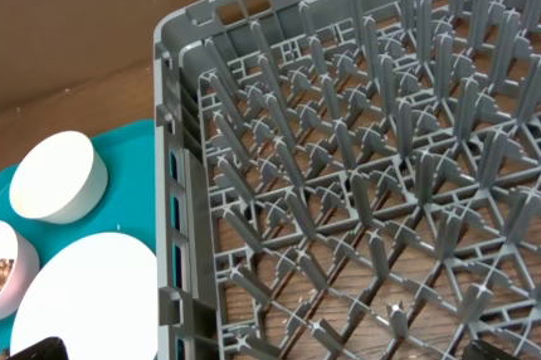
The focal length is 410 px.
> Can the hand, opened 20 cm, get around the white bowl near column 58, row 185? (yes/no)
Yes.
